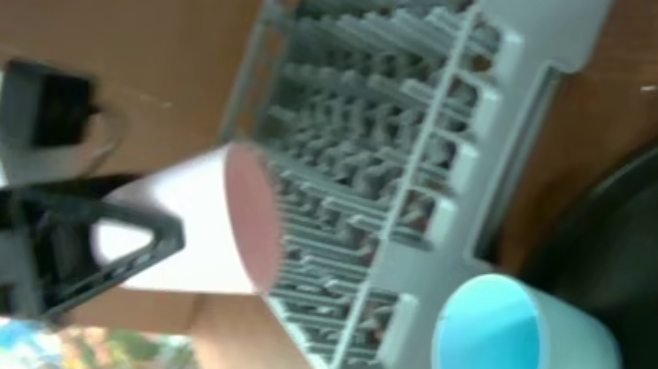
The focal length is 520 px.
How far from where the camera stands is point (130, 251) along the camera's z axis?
0.27 meters

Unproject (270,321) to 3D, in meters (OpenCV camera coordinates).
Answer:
(-0.076, 0.183, 0.696)

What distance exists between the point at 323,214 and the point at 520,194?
0.27 meters

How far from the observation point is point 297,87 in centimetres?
74.1

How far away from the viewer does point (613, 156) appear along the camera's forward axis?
12.54 inches

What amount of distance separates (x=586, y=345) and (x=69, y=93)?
0.31 m

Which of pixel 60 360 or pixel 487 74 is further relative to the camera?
pixel 60 360

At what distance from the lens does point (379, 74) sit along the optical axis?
0.58 meters

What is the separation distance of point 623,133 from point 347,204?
28.3 centimetres

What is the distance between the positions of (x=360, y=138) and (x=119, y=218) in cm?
34.7

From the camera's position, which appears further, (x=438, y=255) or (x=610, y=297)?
(x=438, y=255)

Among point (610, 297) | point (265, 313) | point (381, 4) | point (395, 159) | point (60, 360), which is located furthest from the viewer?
point (60, 360)

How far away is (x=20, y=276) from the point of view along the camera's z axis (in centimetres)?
27.1

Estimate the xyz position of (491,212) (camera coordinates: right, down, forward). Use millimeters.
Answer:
(120, 20, 371)

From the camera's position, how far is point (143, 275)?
0.28m

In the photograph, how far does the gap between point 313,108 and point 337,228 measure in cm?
20.4

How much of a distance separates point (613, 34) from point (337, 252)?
0.32m

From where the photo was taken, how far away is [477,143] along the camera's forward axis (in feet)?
1.14

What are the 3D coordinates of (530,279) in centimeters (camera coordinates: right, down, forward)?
(13.4, 6.3, 33.1)

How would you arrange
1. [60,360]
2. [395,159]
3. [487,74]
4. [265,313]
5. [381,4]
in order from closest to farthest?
[487,74], [395,159], [381,4], [265,313], [60,360]

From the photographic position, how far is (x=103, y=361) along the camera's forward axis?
2.64 m

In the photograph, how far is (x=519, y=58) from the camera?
341mm

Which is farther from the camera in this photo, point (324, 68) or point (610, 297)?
point (324, 68)
